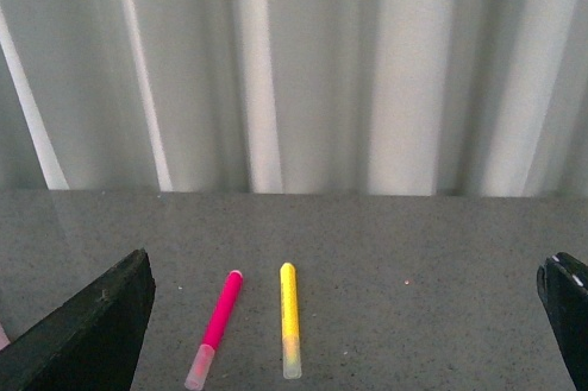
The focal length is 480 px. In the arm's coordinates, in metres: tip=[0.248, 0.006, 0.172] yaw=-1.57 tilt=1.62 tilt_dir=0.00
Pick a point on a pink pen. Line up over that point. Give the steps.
Pink pen: at (218, 326)
Where the gripper would land: below the picture
Offset right in the picture ~ -0.093 m
Offset up in the picture ~ 0.244 m
Picture right, in the arm's axes = (cos(yaw), sin(yaw)) = (cos(-1.57), sin(-1.57)) = (0.001, -1.000)
Picture up, in the arm's axes = (-sin(yaw), cos(yaw)) = (1.000, 0.001)
Move = offset right * picture right + offset up * picture up = -0.093 * (0.001, -1.000) + 0.244 * (1.000, 0.001) = (0.244, 0.093) m
New position = tip + move = (0.248, 0.006) + (0.244, 0.093) = (0.492, 0.099) m
Length of the move = sqrt(0.244**2 + 0.093**2) = 0.261 m
Already lined up (within 0.02 m)? 0.261 >= 0.02, so no
